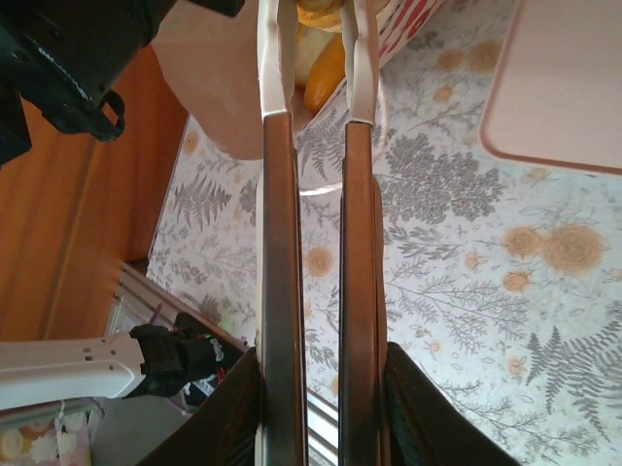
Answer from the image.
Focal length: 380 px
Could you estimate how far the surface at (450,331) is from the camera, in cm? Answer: Depth: 39.7cm.
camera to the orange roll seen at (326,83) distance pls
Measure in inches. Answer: I'd estimate 15.1in.
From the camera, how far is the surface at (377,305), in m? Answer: Looks like 0.081m.
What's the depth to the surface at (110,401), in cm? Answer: The surface at (110,401) sits about 75.7cm away.
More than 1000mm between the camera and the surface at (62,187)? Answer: no
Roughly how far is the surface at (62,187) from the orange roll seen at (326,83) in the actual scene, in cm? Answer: Straight line: 52.0cm.
